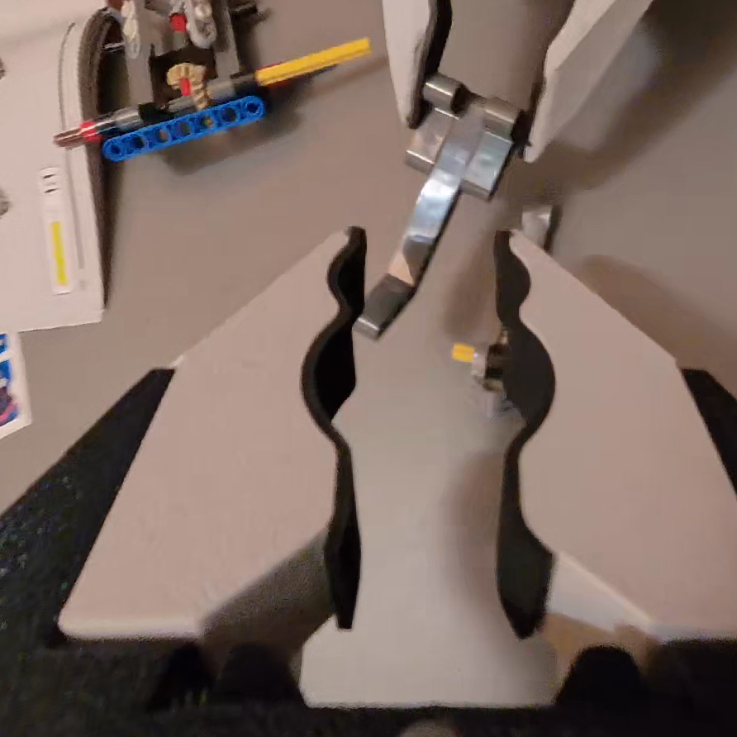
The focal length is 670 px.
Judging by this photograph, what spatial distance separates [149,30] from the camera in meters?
0.23

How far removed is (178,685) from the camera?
6.6 cm

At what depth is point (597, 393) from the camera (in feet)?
0.29

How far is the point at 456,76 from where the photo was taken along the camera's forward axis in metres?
0.21

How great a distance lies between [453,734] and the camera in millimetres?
55

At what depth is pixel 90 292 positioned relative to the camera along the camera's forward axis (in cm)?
25.0
